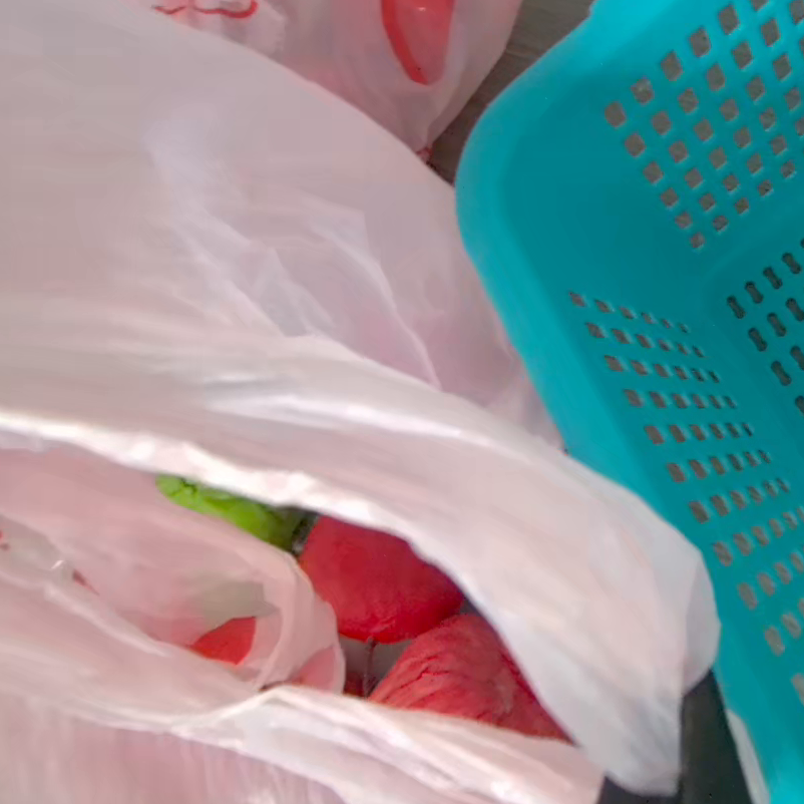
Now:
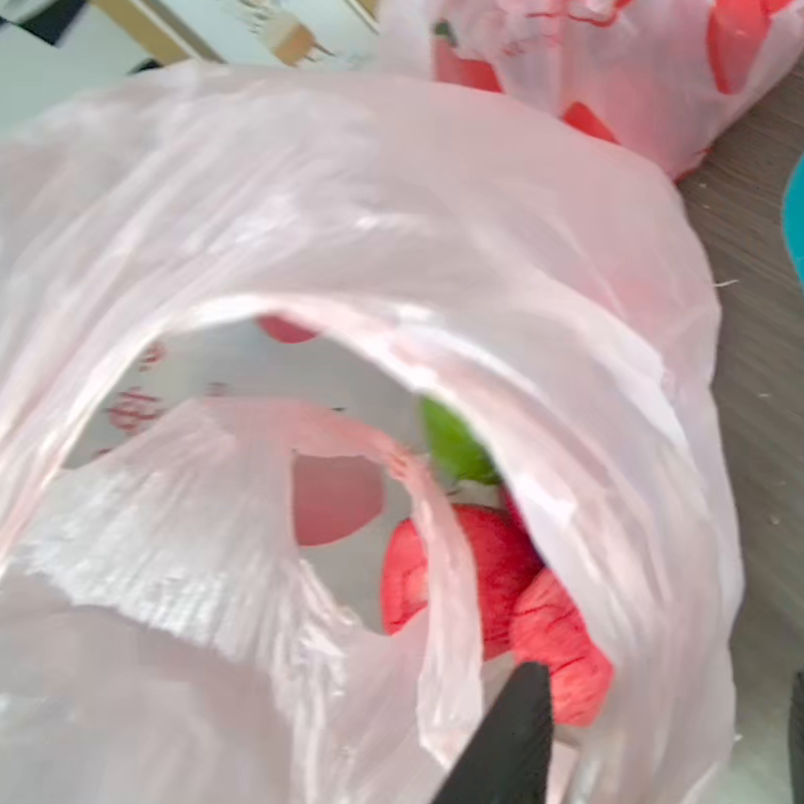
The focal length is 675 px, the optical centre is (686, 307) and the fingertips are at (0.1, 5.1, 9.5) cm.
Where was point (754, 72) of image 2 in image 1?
[452, 55]
